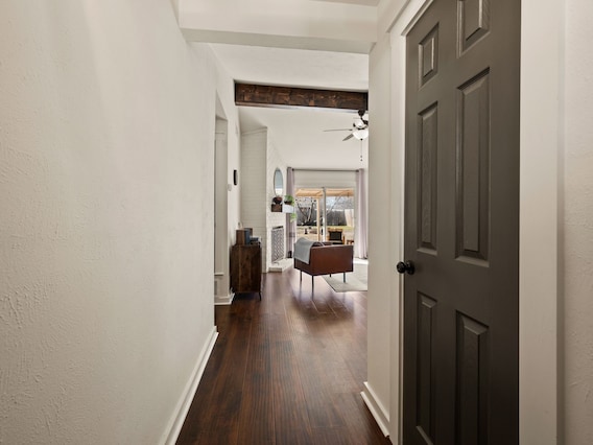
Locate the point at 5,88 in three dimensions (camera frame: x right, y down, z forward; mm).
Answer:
(-532, -245, 522)

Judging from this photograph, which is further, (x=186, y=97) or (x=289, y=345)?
(x=289, y=345)

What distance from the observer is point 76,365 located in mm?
724

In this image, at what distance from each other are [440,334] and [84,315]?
1.19 m

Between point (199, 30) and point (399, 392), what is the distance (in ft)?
7.32

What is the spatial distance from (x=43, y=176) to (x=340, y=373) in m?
2.11

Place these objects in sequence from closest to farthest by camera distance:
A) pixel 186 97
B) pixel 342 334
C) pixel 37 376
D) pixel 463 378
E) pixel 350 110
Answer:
pixel 37 376, pixel 463 378, pixel 186 97, pixel 342 334, pixel 350 110

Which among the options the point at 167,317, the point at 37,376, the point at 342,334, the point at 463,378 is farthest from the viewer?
the point at 342,334

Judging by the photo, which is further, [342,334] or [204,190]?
[342,334]

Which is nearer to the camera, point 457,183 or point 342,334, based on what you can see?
point 457,183

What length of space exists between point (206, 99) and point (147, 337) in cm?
190

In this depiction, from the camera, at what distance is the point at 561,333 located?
66cm

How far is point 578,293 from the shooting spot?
63cm

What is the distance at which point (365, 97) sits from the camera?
4023 mm

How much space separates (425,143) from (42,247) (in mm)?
1322

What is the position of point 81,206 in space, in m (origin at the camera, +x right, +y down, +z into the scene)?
(-0.56, -0.04, 0.75)

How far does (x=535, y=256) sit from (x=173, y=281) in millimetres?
1522

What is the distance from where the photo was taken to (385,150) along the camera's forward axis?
1612 millimetres

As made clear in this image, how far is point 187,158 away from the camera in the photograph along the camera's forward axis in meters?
1.82

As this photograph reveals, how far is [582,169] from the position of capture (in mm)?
626

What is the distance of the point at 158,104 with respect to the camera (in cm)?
130

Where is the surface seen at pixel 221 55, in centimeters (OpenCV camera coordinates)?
(-78, -173, 301)

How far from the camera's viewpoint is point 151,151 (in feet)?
4.06
